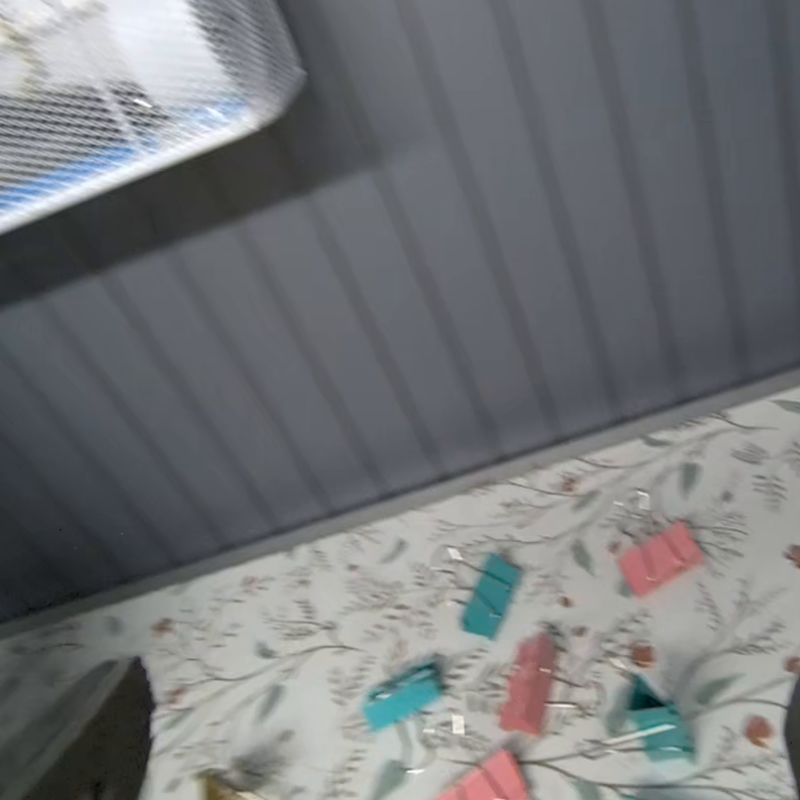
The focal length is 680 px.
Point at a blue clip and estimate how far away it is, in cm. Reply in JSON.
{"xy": [414, 687], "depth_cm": 44.3}
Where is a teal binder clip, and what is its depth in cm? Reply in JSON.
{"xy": [656, 716], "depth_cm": 35.8}
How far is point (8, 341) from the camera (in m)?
0.524
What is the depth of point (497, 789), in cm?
38.0
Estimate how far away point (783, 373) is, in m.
0.578
